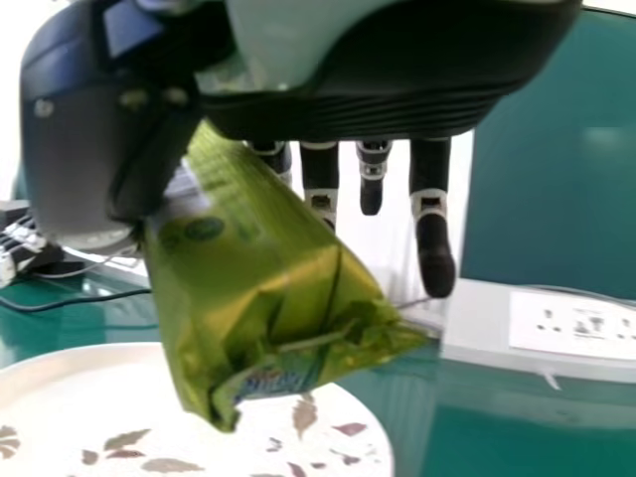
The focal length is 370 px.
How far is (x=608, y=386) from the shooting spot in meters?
0.36

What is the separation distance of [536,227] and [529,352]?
18.4cm

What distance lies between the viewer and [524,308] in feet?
1.51

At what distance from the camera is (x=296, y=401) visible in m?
0.29

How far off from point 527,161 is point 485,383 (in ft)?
1.06

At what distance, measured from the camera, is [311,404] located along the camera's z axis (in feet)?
0.95

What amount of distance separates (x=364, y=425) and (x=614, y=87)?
57.0 centimetres

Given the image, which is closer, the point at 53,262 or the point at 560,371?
the point at 560,371

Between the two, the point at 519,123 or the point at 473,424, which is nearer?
the point at 473,424

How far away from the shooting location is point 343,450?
0.23 meters

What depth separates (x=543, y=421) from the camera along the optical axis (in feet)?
0.96

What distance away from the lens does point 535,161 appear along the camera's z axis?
0.50 meters

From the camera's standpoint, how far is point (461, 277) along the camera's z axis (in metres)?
0.54

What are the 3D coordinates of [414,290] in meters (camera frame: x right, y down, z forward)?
(0.116, 0.079, 0.562)

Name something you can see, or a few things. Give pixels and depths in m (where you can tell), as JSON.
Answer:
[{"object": "packet", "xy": [258, 287]}, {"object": "floral plate", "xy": [89, 397], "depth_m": 0.236}]

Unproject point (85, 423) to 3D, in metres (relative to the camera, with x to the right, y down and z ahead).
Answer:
(-0.175, 0.128, 0.205)

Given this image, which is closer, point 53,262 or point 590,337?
point 590,337

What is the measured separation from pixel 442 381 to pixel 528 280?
220 mm
